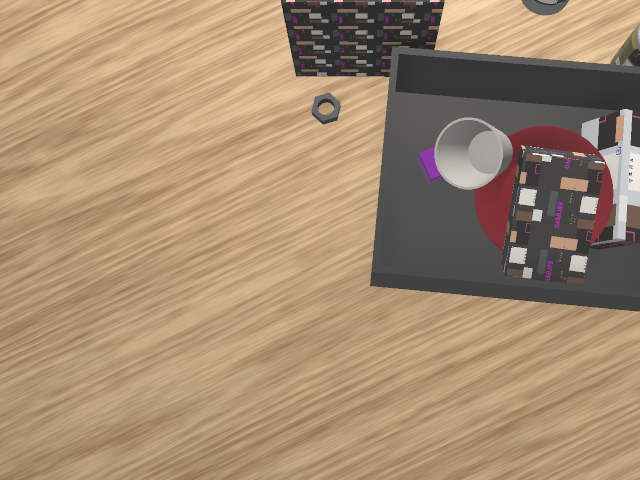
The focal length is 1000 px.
Prompt: Which is the closer of the two, the nut located at column 322, row 100 or the box located at column 552, row 215?
Response: The box

Prompt: Estimate the distance that separates the spot at column 306, row 35 and the nut located at column 322, row 100.
Response: About 0.17 meters

Prompt: For the log: distance between the box located at column 552, row 215 and the cup located at column 471, row 153?
Response: About 0.15 meters

Prompt: what depth is the cup located at column 471, row 153 at
Response: About 1.35 meters

Prompt: depth of the spot at column 36, row 177
Response: About 1.49 meters

Prompt: In terms of distance from the camera, by what margin does the spot at column 201, row 272 exceed the spot at column 533, row 158?
Response: About 0.19 meters

